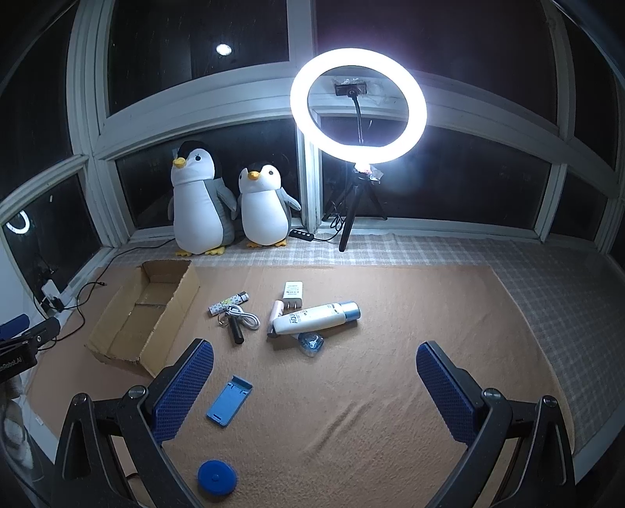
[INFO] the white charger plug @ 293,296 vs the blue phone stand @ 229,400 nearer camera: the blue phone stand
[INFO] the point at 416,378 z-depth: 31.6 centimeters
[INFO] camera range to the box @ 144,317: 41.6 centimeters
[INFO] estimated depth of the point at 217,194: 55.1 centimeters
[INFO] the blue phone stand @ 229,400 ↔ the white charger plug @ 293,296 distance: 21.6 centimeters
